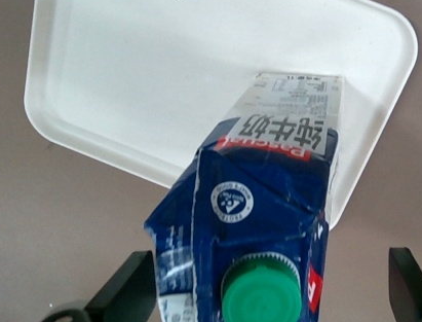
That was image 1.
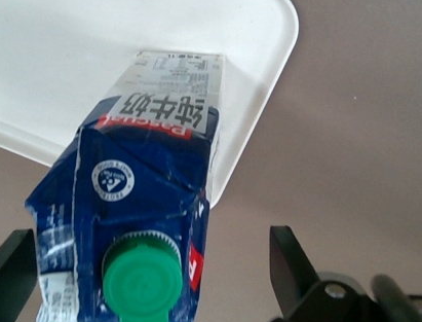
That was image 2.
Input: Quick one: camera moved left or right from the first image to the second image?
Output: Right.
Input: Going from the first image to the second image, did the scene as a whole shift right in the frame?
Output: No.
